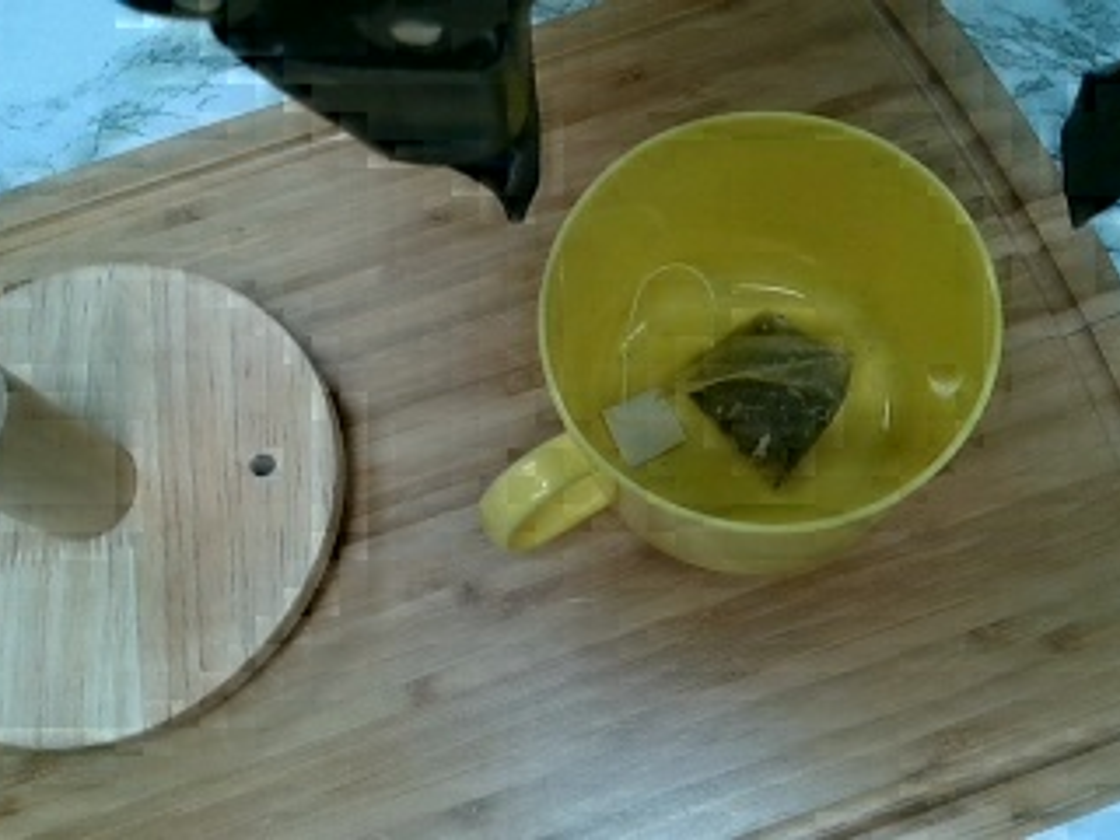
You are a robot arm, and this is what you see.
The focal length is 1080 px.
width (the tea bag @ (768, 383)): 4 centimeters
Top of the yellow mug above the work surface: 10 centimeters
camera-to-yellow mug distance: 31 centimeters
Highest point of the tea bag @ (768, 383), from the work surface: 3 centimeters
